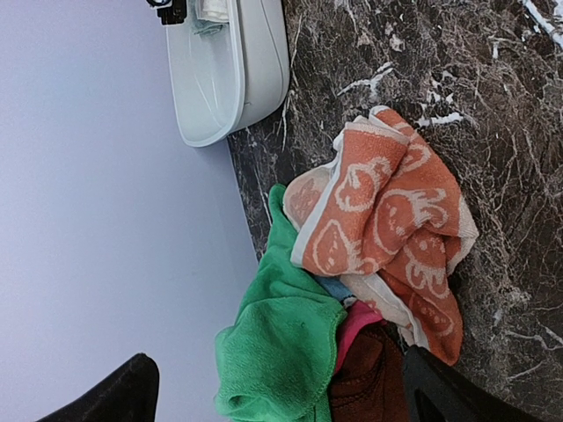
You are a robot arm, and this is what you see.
Prompt: How far the fingers are from the bright green towel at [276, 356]? Answer in metres. Format: JSON
Response: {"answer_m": 0.141}

